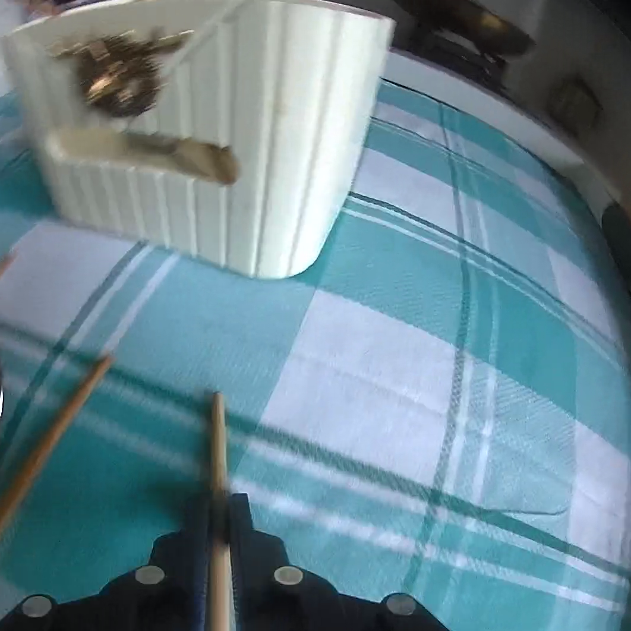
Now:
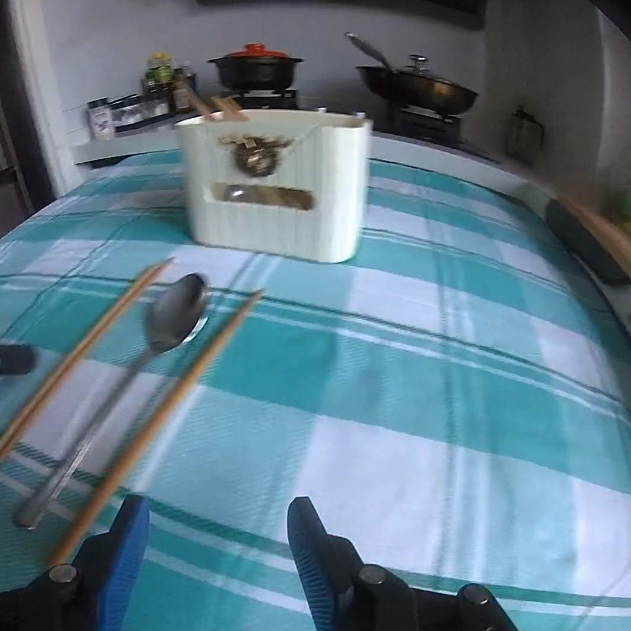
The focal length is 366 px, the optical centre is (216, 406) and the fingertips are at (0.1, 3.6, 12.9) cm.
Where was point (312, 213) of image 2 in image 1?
[232, 188]
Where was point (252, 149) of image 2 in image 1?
[105, 62]
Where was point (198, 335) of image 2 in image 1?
out of view
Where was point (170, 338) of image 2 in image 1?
out of view
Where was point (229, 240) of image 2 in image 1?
[97, 221]
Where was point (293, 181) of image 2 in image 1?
[189, 125]
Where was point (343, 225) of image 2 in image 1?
[297, 212]
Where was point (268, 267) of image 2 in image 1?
[148, 285]
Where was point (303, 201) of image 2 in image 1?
[214, 164]
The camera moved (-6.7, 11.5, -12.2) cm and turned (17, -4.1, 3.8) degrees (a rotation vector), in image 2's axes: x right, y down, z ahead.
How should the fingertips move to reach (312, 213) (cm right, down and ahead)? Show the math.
Match in image 1: (232, 188)
Lens distortion: too large to triangulate
Estimated depth ≈ 26.1 cm
Right of the camera ≈ 7.8 cm
Down from the camera ≈ -15.8 cm
Offset = (right, down, depth) - fingertips = (7.8, -15.8, 26.1) - (0.1, 3.6, 12.9) = (7.7, -19.4, 13.2) cm
Between the fingers? no
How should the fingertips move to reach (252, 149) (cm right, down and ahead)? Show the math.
Match in image 1: (105, 62)
Lens distortion: too large to triangulate
Estimated depth ≈ 23.6 cm
Right of the camera ≈ 2.9 cm
Down from the camera ≈ -20.3 cm
Offset = (right, down, depth) - fingertips = (2.9, -20.3, 23.6) - (0.1, 3.6, 12.9) = (2.8, -23.9, 10.7) cm
Between the fingers? no
